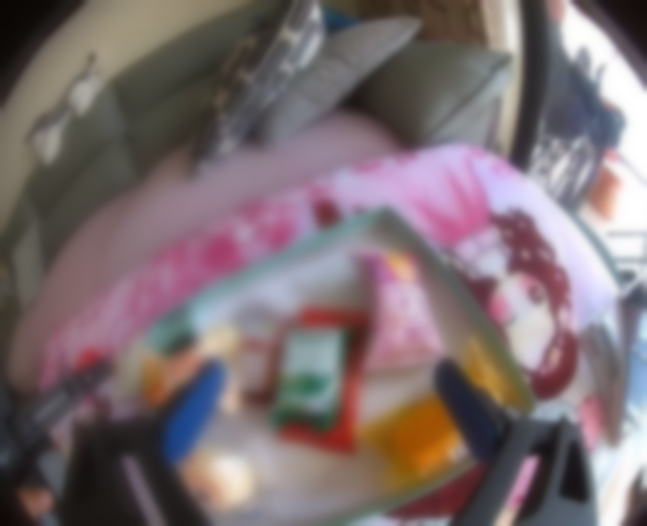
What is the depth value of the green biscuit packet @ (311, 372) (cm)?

I'd estimate 15.9 centimeters.

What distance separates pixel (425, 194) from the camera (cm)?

Approximately 27.6 centimeters.

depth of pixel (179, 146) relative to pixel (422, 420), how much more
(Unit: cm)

Roughly 53.9 centimeters farther from the camera.

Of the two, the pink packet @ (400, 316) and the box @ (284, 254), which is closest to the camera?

The pink packet is closer.

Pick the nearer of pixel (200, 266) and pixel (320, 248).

Pixel (320, 248) is nearer the lens.

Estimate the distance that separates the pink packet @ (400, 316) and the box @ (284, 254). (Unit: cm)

About 12.8 centimeters.

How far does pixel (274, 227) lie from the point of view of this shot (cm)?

Its depth is about 29.5 centimeters.

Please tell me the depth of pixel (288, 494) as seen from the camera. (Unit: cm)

I'd estimate 14.4 centimeters.

